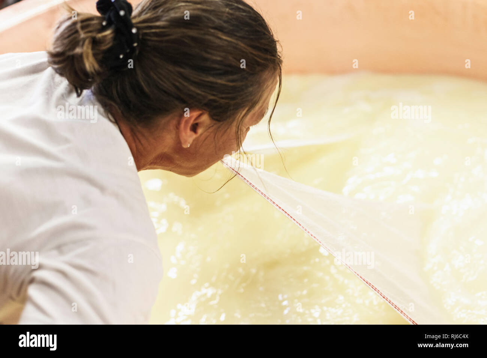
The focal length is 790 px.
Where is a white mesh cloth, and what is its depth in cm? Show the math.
Pixel: (358, 237)
Endpoints: (226, 155), (444, 321)
Size in the image = √((444 − 226)² + (321 − 155)²) = 274 px
Physical size ≈ 46.0 cm
Distance = focal length × physical size ÷ size in the image = 790 × 46.0 ÷ 274 = 132.6 cm
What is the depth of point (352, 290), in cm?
142.0
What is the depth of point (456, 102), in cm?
180.2
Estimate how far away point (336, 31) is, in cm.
189.1
